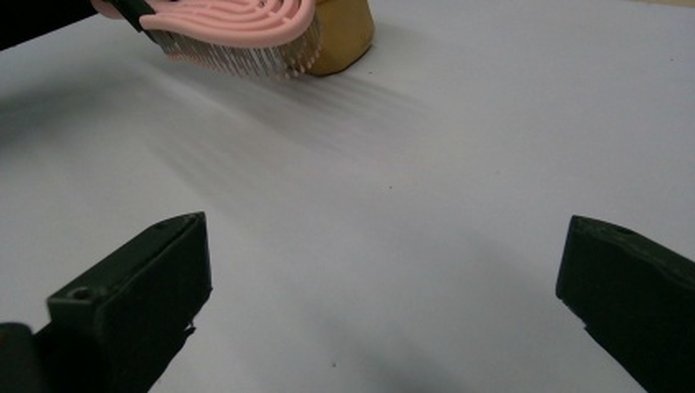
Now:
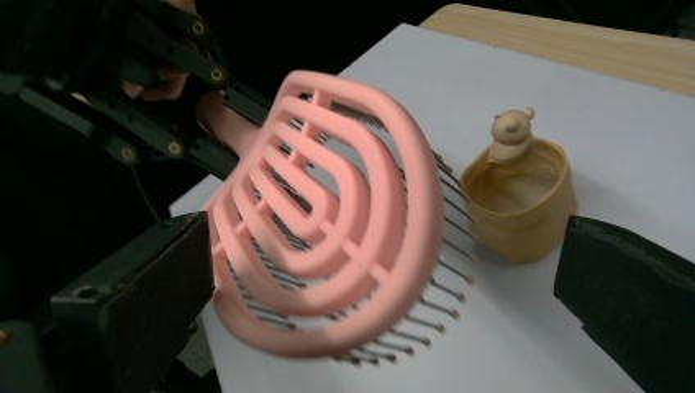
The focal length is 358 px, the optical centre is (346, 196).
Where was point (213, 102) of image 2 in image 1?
moved
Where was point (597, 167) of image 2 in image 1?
[395, 16]
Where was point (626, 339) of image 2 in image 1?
on the gripper
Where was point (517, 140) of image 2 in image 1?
out of view
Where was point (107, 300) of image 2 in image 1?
on the gripper
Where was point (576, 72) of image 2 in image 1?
out of view
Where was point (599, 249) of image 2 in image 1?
on the gripper
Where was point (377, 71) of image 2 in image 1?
out of view
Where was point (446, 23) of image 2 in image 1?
out of view
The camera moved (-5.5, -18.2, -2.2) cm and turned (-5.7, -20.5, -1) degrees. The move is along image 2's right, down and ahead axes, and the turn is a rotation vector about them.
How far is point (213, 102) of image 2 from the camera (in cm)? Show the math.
Match in image 1: it moved, so can't triangulate
Estimated depth ≈ 19.7 cm
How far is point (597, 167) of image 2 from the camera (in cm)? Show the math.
Match in image 1: (395, 16)
Lens distortion: small
Without the rotation = (395, 16) rotated by (5.7, 20.5, 1) degrees = (551, -57)
Parallax in y = -57 - 167 = -224 px
Pixels from centre = -57 - 196 = -253 px
Depth = (focal length × move down - pixels from centre × move ahead) / parallax = (358 × (-18.2) - (-253) × (-2.2)) / (-224) = (-6515.6 - 556.6) / (-224) = -7072.2 / (-224) = 31.6 cm
